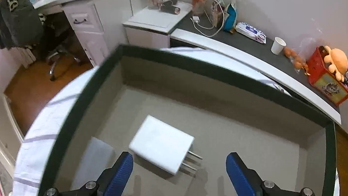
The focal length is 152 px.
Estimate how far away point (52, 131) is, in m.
0.157
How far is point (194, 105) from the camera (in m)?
0.175
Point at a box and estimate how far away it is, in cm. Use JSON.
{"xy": [230, 124], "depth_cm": 16.7}
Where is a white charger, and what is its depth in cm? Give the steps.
Position in the image: (162, 147)
Edge pixels: (157, 167), (177, 129)
Size in pixels = √((177 − 157)² + (167 − 129)²) = 43 px
Real size ≈ 3.9 cm
Depth = focal length × real size ÷ size in pixels = 152 × 3.9 ÷ 43 = 13.8 cm
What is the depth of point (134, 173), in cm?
14.3
